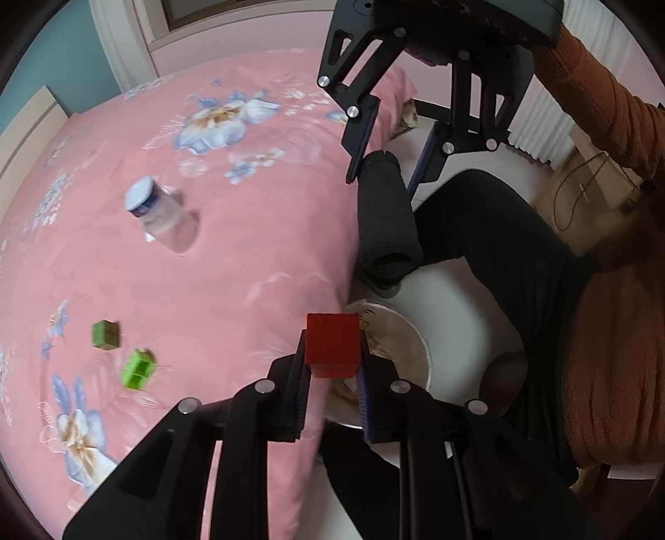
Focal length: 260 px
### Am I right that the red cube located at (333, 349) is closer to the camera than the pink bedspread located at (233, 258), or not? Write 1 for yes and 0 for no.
1

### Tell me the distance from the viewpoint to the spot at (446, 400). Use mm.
665 mm

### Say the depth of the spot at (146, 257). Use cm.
25.8 cm

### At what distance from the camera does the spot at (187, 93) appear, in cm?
44.4 cm

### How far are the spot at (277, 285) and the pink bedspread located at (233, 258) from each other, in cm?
5.6 cm

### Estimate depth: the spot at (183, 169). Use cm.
30.9 cm

